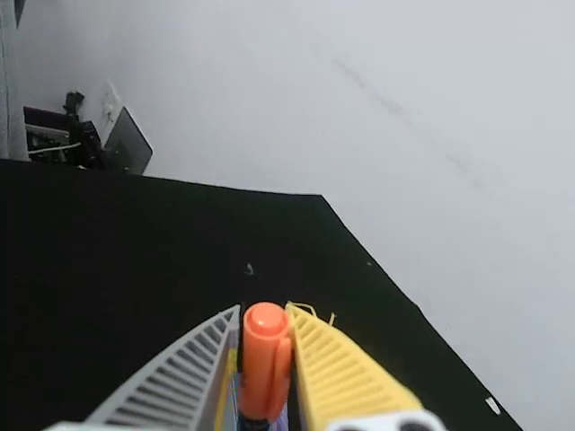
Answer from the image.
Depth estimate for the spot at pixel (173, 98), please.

1201 mm

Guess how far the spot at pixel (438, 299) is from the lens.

672 mm

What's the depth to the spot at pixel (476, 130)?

645 mm

